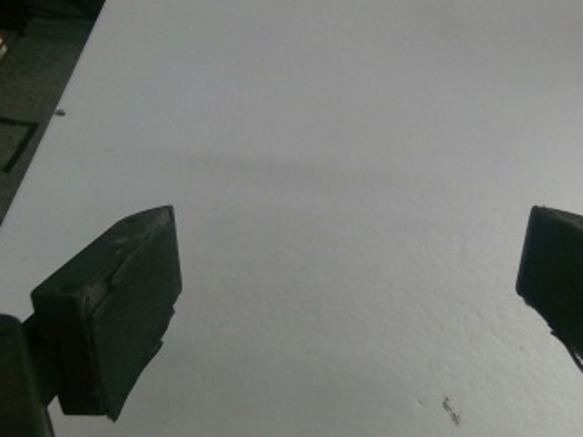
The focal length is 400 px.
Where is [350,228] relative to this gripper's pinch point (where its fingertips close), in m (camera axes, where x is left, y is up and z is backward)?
(-0.010, -0.002, -0.055)

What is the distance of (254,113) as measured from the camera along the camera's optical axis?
19.7 centimetres

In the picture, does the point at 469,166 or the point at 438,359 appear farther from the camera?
the point at 469,166

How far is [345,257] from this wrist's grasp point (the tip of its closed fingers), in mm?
49

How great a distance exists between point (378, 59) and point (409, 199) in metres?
0.102

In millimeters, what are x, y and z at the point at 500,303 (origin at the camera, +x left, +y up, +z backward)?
(-83, -34, -153)

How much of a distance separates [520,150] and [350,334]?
0.140 m

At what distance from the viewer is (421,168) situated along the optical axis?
18.8 centimetres

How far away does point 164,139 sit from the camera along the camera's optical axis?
182 mm

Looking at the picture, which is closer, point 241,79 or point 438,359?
point 438,359

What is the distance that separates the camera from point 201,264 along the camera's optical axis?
0.150m

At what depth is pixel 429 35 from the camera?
0.824ft

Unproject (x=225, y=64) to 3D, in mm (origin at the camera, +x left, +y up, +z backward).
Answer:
(36, 83, -215)

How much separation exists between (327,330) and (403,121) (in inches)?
4.76

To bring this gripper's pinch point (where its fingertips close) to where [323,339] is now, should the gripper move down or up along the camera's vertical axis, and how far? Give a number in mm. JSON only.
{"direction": "down", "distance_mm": 41}

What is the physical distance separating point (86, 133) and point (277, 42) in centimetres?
11.8

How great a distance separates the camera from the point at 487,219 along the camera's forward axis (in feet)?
0.574

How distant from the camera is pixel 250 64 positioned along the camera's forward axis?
0.218 m

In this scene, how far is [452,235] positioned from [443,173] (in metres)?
0.035

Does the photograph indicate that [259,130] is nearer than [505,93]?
Yes

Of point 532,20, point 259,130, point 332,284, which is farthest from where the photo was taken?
point 532,20

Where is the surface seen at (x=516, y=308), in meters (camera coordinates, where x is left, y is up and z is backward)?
(-0.089, -0.036, -0.152)

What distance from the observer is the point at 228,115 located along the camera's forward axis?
194mm

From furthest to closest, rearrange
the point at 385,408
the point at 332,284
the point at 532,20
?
the point at 532,20, the point at 332,284, the point at 385,408

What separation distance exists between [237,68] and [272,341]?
0.148 m

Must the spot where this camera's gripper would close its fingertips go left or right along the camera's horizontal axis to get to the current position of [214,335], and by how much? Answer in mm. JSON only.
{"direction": "left", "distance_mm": 41}

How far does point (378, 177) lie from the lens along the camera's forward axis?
18.2 cm
